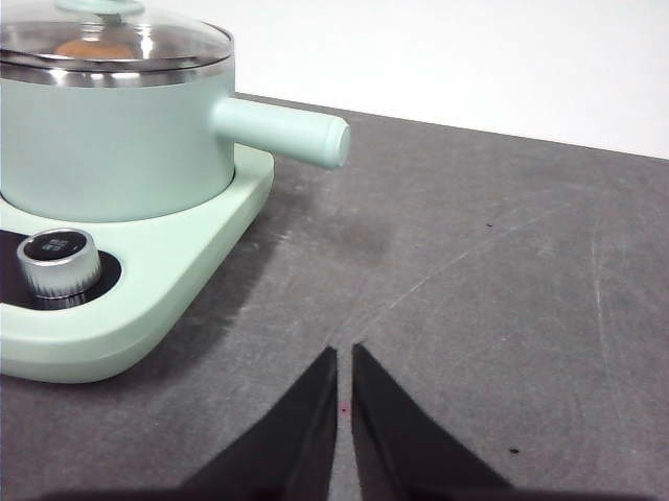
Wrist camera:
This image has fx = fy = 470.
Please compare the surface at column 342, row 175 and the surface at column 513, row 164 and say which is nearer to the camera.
The surface at column 342, row 175
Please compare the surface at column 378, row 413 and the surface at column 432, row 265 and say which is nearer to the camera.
The surface at column 378, row 413
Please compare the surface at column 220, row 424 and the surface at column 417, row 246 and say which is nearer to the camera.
The surface at column 220, row 424
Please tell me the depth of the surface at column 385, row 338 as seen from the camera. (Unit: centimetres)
30.5 centimetres
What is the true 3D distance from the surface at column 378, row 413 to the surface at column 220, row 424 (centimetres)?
17.8 centimetres
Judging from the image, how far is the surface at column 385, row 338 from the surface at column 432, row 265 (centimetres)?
9.9 centimetres
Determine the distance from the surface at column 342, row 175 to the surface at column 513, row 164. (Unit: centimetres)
22.9 centimetres
